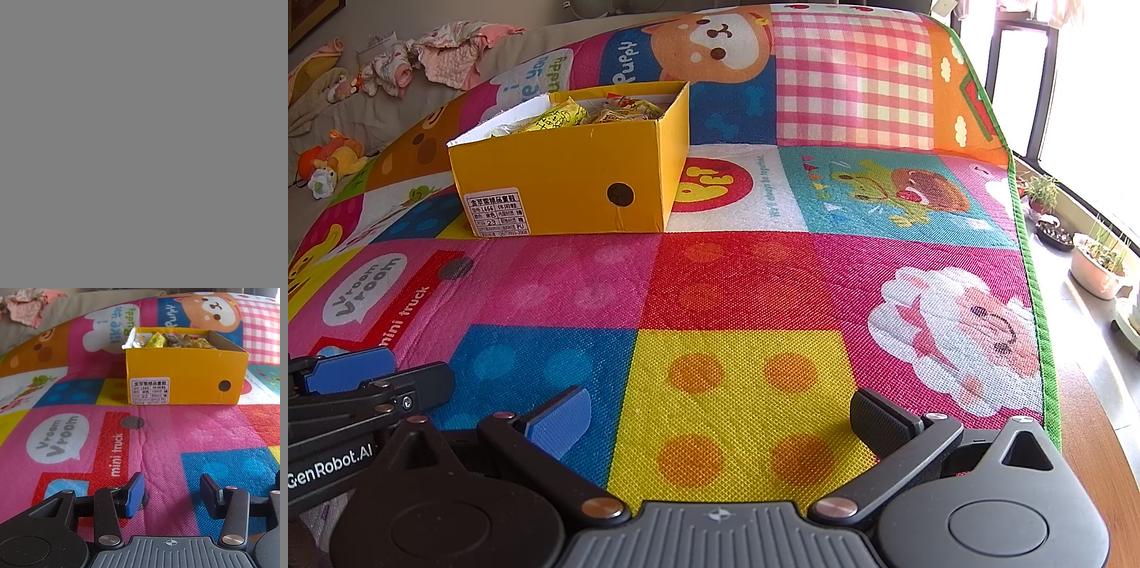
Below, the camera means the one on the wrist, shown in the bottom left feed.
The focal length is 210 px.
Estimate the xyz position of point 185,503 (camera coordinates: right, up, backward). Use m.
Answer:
(0.034, -0.058, -0.149)

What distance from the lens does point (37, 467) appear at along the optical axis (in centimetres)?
17.8

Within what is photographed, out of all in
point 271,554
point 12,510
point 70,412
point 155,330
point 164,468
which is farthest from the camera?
point 155,330

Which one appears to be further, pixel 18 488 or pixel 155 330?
pixel 155 330

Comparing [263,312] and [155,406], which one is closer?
[155,406]

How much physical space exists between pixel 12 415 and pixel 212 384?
290 millimetres

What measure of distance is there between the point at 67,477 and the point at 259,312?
540 millimetres

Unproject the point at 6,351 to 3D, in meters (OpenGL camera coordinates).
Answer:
(-0.851, 0.467, -1.055)

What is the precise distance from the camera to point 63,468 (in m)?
0.180

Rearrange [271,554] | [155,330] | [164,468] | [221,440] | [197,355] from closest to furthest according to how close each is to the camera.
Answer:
1. [271,554]
2. [164,468]
3. [221,440]
4. [197,355]
5. [155,330]

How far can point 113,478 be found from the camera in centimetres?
17.5

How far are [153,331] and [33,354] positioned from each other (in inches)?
11.16

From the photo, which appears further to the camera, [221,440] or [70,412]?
[70,412]

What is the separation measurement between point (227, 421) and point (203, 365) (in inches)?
3.03

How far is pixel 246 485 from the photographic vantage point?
16.1cm

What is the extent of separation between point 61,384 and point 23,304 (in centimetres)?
100.6

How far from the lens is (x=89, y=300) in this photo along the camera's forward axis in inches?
37.11

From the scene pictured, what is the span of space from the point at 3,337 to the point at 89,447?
1.278 metres

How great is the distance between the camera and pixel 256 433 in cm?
22.0

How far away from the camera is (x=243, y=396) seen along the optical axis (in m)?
0.301

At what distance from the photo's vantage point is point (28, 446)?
0.205 meters

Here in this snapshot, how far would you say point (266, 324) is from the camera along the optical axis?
0.404 m

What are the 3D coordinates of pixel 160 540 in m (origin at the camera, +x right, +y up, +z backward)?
(0.006, -0.038, -0.063)
